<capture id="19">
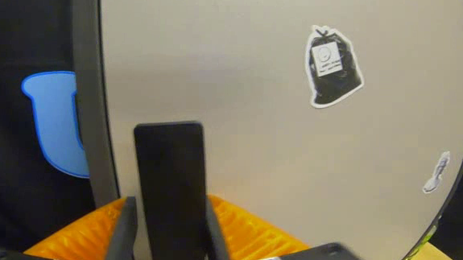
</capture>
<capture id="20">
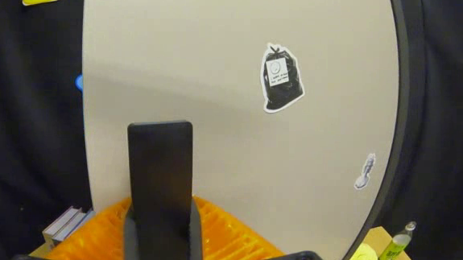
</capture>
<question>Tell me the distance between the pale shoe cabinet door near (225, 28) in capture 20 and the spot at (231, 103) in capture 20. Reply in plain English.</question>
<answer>51 mm</answer>
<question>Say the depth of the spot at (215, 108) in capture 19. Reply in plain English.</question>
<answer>152 mm or so.</answer>
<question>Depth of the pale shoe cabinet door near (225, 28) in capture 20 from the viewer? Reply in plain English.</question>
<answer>Depth: 145 mm.</answer>
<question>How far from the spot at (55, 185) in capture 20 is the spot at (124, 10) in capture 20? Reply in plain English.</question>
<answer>Just about 871 mm.</answer>
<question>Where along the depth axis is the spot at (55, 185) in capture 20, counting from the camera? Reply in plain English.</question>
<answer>Roughly 746 mm.</answer>
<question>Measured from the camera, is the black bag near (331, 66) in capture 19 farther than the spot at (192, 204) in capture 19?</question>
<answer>Yes</answer>
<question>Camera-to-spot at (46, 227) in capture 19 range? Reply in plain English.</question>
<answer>Close to 570 mm.</answer>
